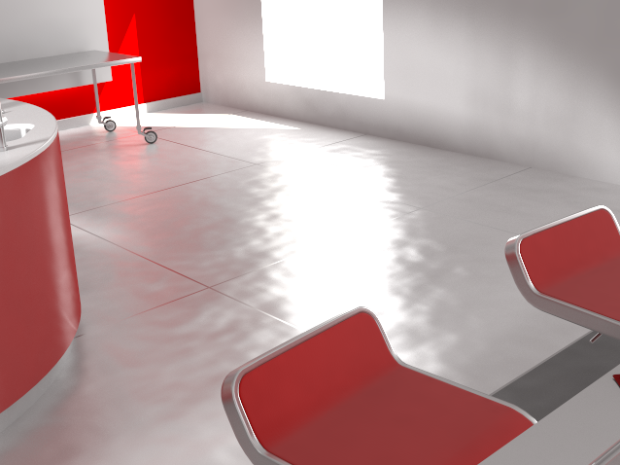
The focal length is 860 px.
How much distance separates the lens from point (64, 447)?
285cm

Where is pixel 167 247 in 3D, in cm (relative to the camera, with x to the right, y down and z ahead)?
(-75, 8, 454)

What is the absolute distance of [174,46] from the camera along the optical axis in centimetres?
790

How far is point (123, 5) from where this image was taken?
24.4ft

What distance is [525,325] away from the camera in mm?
3516

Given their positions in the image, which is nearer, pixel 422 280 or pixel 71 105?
pixel 422 280

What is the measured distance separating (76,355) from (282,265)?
3.82 ft

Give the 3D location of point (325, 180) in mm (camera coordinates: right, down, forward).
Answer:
(97, -337, 5567)

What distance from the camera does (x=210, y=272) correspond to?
418 centimetres

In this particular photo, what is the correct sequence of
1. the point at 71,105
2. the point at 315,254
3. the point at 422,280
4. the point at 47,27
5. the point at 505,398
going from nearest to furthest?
the point at 505,398, the point at 422,280, the point at 315,254, the point at 47,27, the point at 71,105

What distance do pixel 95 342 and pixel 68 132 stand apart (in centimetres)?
406

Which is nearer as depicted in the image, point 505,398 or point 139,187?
point 505,398

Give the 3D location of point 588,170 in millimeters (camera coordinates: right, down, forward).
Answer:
(1728, -384, 5335)

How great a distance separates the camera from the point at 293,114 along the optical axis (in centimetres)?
728

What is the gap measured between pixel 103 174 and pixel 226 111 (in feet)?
6.79

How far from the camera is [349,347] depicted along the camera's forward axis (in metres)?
1.69

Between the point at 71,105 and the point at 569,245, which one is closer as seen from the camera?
the point at 569,245

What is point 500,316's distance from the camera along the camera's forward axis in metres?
3.60

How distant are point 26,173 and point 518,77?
11.7ft

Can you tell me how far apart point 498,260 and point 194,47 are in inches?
187

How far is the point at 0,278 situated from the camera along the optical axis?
2810mm

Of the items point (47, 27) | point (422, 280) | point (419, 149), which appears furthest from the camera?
point (47, 27)

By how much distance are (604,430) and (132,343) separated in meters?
2.70
